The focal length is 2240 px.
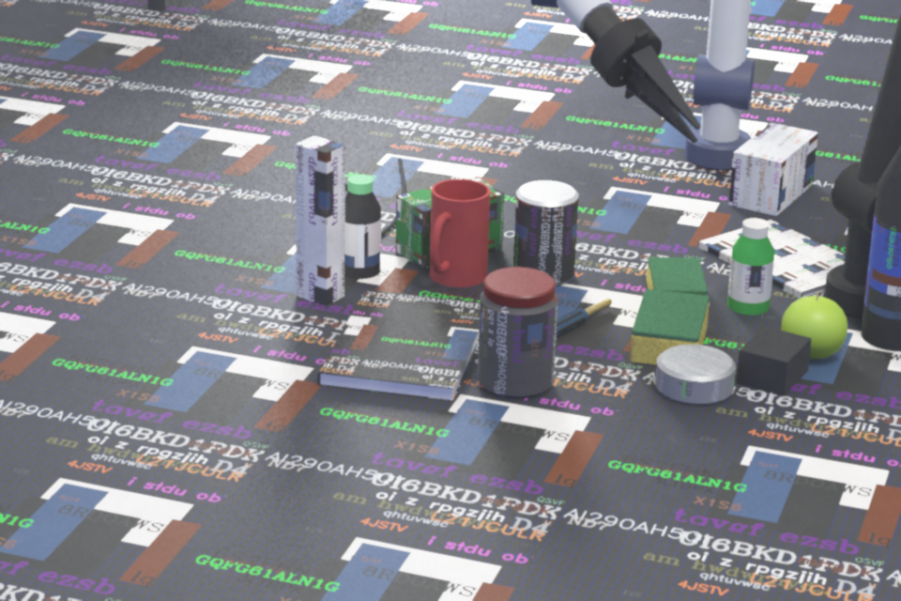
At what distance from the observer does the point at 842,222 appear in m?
2.873

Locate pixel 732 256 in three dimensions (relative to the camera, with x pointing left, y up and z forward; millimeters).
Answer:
(-328, 51, 2607)

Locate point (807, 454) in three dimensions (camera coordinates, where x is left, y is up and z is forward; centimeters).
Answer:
(-36.9, -15.8, 231.8)

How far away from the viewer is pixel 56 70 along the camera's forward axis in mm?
3317

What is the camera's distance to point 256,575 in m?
2.082

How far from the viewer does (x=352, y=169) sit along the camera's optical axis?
299.5 cm

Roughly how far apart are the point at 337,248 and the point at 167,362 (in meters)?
0.254

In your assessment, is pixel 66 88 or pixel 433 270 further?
pixel 66 88

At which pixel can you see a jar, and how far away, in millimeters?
[517,332], 2373 millimeters

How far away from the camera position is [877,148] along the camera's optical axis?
100.54 inches

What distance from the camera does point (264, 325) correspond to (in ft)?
8.398

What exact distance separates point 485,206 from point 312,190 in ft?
0.706

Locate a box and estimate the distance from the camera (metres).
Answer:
[320,220], 2.568 metres

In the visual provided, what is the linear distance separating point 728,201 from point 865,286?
0.356 meters

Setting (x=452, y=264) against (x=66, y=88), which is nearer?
(x=452, y=264)

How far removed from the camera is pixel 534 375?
2399mm

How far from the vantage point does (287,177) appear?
9.728 ft

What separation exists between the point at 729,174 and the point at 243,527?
1.099 meters

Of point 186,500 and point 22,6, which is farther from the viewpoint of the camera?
point 22,6
